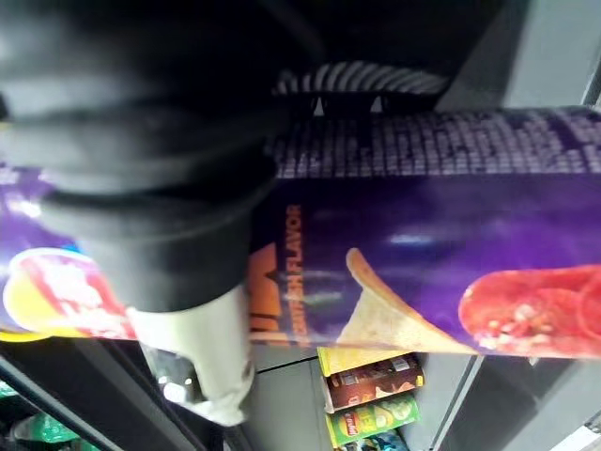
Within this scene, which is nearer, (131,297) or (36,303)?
(131,297)

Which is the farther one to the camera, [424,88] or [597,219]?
[424,88]

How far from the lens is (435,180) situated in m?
0.07

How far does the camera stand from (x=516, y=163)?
69 millimetres

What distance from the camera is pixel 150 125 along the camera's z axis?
0.04 metres

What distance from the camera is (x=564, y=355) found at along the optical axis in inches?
2.93

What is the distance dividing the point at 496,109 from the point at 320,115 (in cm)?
5.2

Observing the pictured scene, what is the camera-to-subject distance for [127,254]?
0.174 feet

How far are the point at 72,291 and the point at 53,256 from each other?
0.037ft

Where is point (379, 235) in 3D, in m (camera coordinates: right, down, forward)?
(0.021, 0.000, 0.069)

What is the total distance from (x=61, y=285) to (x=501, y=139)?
12.6 cm

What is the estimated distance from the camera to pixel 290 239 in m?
0.07

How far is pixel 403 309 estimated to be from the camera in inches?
2.91

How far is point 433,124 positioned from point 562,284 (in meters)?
0.05

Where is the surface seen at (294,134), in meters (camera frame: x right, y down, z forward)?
(0.001, -0.029, 0.081)

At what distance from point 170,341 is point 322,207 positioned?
0.05 metres

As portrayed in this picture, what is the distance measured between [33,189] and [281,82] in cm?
6.8

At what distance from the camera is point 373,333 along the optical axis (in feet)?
0.26

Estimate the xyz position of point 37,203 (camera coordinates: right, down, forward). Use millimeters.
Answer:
(-65, -8, 72)

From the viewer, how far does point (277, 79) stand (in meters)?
0.06
